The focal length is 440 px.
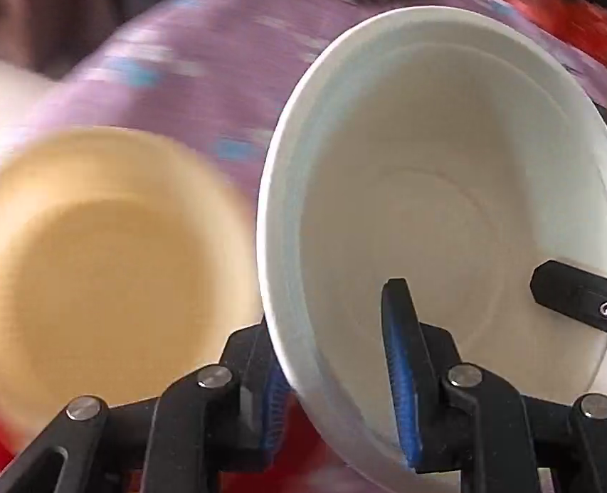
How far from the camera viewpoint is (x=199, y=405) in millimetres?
79

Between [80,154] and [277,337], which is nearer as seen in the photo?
[277,337]

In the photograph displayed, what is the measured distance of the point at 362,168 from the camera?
14.5cm

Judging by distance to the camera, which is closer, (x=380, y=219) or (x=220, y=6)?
(x=380, y=219)

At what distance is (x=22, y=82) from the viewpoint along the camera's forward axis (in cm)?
119.8

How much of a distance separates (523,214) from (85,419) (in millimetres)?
172

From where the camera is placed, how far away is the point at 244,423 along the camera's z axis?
0.08 meters

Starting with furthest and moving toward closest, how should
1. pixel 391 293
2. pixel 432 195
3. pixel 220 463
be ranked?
pixel 432 195, pixel 391 293, pixel 220 463

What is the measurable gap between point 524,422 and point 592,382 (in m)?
0.11

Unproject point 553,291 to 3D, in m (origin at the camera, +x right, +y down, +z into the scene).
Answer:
(0.100, 0.021, 0.158)

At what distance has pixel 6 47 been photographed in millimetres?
1130

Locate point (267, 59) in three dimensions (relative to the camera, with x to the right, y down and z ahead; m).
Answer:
(-0.035, -0.168, 0.372)

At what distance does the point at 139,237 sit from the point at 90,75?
0.655 feet

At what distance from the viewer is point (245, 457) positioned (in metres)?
0.07

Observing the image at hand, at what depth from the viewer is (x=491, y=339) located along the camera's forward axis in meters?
0.16

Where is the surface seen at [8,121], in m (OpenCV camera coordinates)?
(-0.950, -0.350, 1.124)

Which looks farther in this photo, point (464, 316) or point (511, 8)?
point (511, 8)

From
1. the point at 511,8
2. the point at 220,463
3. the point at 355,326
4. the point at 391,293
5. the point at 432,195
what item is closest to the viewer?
the point at 220,463

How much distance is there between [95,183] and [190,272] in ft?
0.20

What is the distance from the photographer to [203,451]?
0.07m

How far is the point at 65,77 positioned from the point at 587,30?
65.10 inches

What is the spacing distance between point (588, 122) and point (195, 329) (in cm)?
18.9

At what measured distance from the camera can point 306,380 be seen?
3.72 inches
